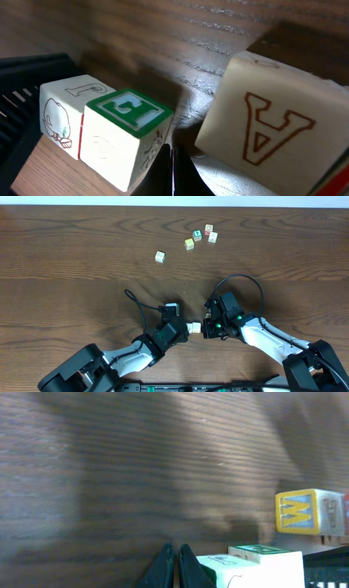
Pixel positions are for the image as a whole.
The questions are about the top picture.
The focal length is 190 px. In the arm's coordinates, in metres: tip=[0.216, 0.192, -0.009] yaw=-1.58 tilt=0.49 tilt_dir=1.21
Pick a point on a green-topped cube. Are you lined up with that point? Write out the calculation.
Green-topped cube: pixel (125, 134)
Spot straight below the gripper: (174, 153)
Error right in the image ~ -0.006 m
Error up in the image ~ 0.024 m
Image right, in the arm's axes = (cos(yaw), sin(yaw)) = (cos(-1.58), sin(-1.58)) = (-0.009, -1.000)
Image up, in the arm's axes = (-sin(yaw), cos(yaw)) = (1.000, -0.009)
Move = error right * image right + error up * image up = -0.006 * (-0.009, -1.000) + 0.024 * (1.000, -0.009) = (0.024, 0.006) m
Goal = tip + move = (0.216, 0.192) + (0.024, 0.006) = (0.240, 0.198) m
Length of the move = sqrt(0.024**2 + 0.006**2) = 0.025 m
Lined up (within 0.02 m)? 0.025 >= 0.02, so no
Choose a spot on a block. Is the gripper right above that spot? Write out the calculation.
Block: pixel (265, 131)
Spot straight below the gripper: (174, 153)
Error right in the image ~ 0.040 m
Error up in the image ~ 0.036 m
Image right, in the arm's axes = (cos(yaw), sin(yaw)) = (cos(-1.58), sin(-1.58)) = (-0.009, -1.000)
Image up, in the arm's axes = (-sin(yaw), cos(yaw)) = (1.000, -0.009)
Move = error right * image right + error up * image up = 0.040 * (-0.009, -1.000) + 0.036 * (1.000, -0.009) = (0.036, -0.040) m
Goal = tip + move = (0.216, 0.192) + (0.036, -0.040) = (0.252, 0.152) m
Length of the move = sqrt(0.036**2 + (-0.040)**2) = 0.054 m
Lined up (within 0.02 m)? 0.054 >= 0.02, so no
